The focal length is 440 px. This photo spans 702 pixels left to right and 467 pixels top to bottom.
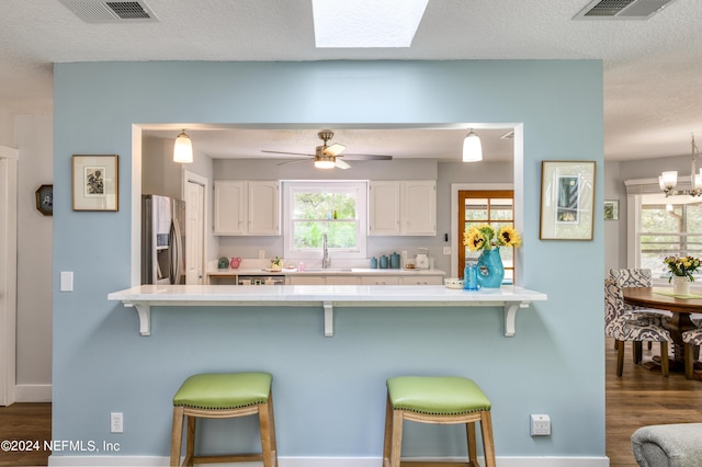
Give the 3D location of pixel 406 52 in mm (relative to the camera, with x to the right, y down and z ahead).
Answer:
(304, -995, 2430)

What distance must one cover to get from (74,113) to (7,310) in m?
2.03

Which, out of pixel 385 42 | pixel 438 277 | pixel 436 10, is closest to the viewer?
pixel 436 10

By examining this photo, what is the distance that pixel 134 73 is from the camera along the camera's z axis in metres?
2.58

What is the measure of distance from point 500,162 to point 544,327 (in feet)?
13.7

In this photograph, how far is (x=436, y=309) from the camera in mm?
2578

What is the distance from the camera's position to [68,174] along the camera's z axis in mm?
2598

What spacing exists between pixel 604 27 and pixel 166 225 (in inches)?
127

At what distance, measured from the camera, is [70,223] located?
260cm

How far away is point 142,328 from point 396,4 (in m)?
2.26

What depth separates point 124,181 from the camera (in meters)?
2.58

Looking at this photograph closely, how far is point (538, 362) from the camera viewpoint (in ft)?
8.42

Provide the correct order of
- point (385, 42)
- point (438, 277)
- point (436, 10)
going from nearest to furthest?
point (436, 10) < point (385, 42) < point (438, 277)

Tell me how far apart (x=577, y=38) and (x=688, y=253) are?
201 inches

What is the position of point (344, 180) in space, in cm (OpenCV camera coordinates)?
(-8, -73, 604)

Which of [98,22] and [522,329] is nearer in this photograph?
[98,22]

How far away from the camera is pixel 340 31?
2379mm

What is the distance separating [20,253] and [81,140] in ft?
5.71

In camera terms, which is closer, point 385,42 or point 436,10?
point 436,10

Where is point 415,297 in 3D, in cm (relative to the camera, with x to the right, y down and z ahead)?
(33, 33, 225)

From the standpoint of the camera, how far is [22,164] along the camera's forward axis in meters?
3.67

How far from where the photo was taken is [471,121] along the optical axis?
2562 mm

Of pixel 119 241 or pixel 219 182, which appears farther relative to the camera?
pixel 219 182
